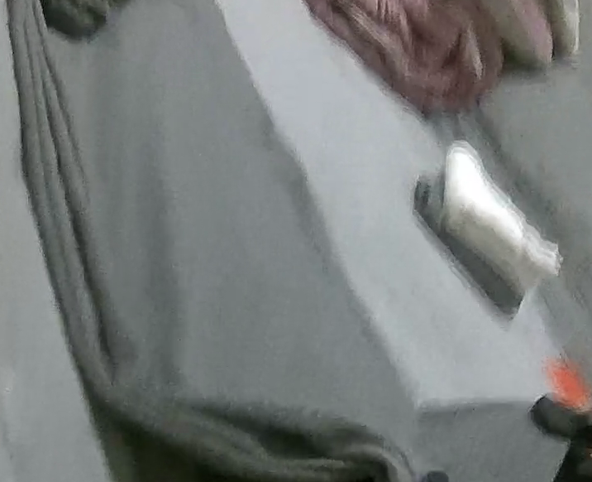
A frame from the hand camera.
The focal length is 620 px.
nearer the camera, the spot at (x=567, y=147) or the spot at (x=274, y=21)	the spot at (x=274, y=21)
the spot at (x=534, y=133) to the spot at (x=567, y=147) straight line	0.087 meters
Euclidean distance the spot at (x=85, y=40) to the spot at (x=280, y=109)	0.257 meters
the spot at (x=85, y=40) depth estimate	0.305 meters
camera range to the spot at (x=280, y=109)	0.542 meters
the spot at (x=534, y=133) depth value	1.313 meters
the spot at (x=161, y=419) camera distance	0.167 meters
